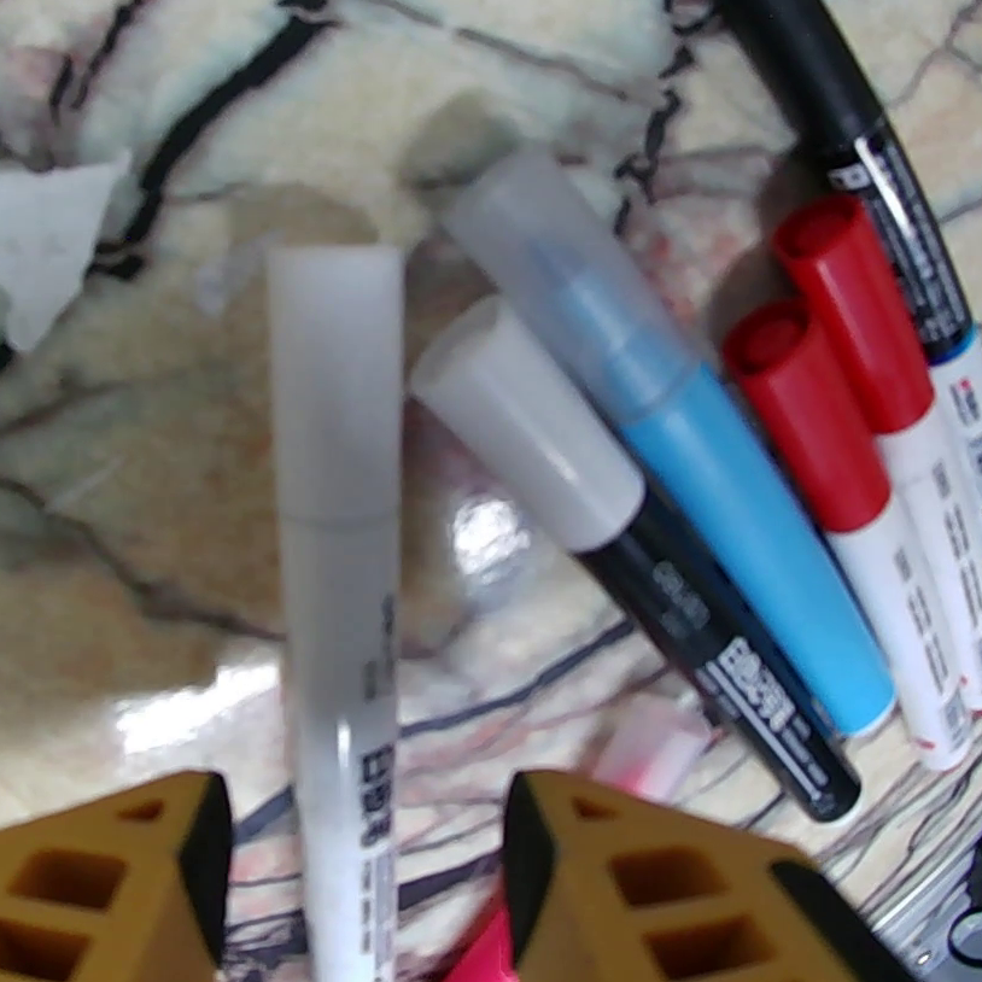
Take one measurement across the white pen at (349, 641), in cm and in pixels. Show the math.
True span ~ 1.4 cm
Endpoints: (286, 641), (396, 641)
Apparent span = 396 - 286 = 110 px
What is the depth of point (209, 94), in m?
0.090
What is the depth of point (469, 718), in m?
0.118
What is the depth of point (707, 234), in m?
0.108
